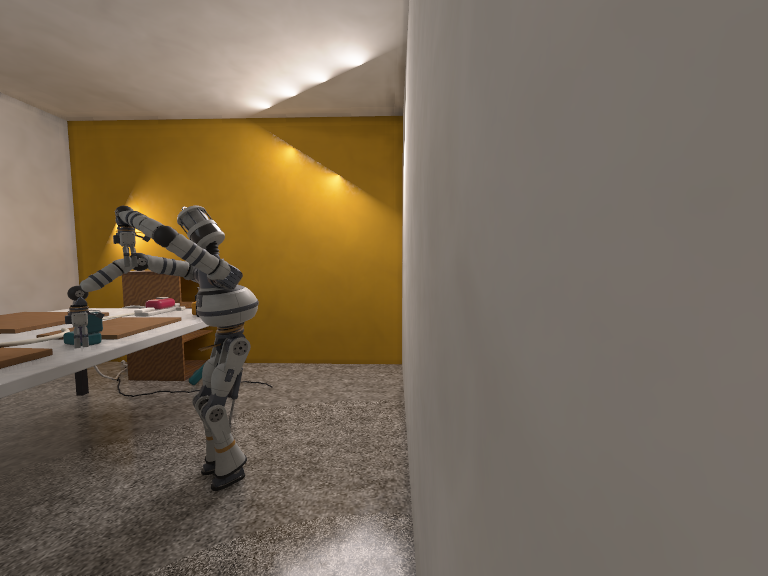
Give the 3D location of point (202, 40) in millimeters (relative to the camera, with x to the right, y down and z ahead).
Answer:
(-1250, -1705, 2298)

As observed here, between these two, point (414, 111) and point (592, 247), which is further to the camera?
point (414, 111)

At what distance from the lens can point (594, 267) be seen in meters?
0.132

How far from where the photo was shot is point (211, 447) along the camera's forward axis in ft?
5.849

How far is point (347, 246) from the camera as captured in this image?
361.6 centimetres

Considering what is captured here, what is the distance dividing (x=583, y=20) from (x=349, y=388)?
3.067 metres

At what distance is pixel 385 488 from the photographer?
168.3cm

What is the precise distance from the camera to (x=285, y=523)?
1.459m

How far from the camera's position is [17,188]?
313.7cm

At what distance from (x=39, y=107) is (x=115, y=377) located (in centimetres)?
277.1

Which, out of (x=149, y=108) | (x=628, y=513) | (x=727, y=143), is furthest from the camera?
(x=149, y=108)

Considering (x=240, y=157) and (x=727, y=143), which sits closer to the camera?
(x=727, y=143)

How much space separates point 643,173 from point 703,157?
0.021m

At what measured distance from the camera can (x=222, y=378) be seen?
164.1 centimetres

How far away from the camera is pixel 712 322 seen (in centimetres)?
8.3

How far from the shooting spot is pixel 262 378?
3.265 meters

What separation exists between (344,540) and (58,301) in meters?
4.018

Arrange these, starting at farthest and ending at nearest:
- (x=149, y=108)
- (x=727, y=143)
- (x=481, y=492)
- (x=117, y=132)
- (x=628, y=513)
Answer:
(x=117, y=132) > (x=149, y=108) > (x=481, y=492) > (x=628, y=513) > (x=727, y=143)

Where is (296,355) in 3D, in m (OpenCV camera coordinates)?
(-0.979, 0.755, 3.733)

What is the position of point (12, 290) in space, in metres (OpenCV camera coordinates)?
(-3.449, 0.023, 3.097)

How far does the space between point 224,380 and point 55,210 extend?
346.7 cm

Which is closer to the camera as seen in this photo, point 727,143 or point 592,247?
point 727,143

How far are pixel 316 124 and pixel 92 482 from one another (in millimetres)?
3369
